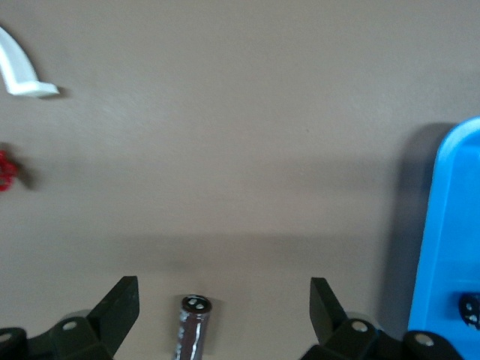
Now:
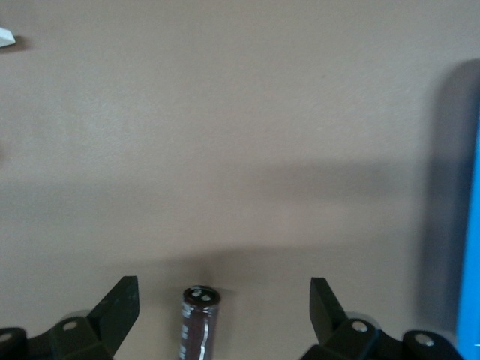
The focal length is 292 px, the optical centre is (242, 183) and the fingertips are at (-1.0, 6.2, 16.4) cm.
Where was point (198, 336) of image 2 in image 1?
[191, 337]
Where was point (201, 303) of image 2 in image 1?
[195, 310]
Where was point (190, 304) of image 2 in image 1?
[187, 311]
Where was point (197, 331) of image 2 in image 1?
[191, 333]
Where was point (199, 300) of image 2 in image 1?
[194, 308]
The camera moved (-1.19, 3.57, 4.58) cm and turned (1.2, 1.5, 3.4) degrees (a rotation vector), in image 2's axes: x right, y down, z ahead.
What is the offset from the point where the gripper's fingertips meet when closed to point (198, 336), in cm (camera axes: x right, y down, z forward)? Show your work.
Match in image 1: (191, 337)
Lens distortion: small
Without the rotation = (191, 337) rotated by (-1.2, -1.5, -3.4) degrees = (192, 349)
Shift in y = 349 - 336 = 13 px
Pixels from centre = 349 - 183 = 166 px
Depth = (focal length · move down - pixels from centre · move ahead) / shift = (292 · 3.57 - 166 · 4.58) / 13 = (1042.44 - 760.28) / 13 = 282.16 / 13 = 21.7 cm
Right of the camera = (x - centre x) · depth / focal length = (198 - 242) · 21.7 / 292 = -3.3 cm
Down from the camera = (y - centre y) · depth / focal length = (336 - 183) · 21.7 / 292 = 11.4 cm
From the fingertips = (right, down, depth) - fingertips = (-3.3, 11.4, 21.7) - (-1.0, 6.2, 16.4) = (-2.3, 5.2, 5.3) cm
Between the fingers? no
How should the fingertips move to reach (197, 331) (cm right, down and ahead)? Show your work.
Match in image 1: (191, 333)
Lens distortion: small
Without the rotation = (191, 333) rotated by (-1.2, -1.5, -3.4) degrees = (192, 345)
Shift in y = 345 - 331 = 14 px
Pixels from centre = 345 - 183 = 162 px
Depth = (focal length · move down - pixels from centre · move ahead) / shift = (292 · 3.57 - 162 · 4.58) / 14 = (1042.44 - 741.96) / 14 = 300.48 / 14 = 21.5 cm
Right of the camera ≈ -3.3 cm
Down from the camera ≈ 11.1 cm
From the fingertips = (right, down, depth) - fingertips = (-3.3, 11.1, 21.5) - (-1.0, 6.2, 16.4) = (-2.3, 4.9, 5.1) cm
Between the fingers? no
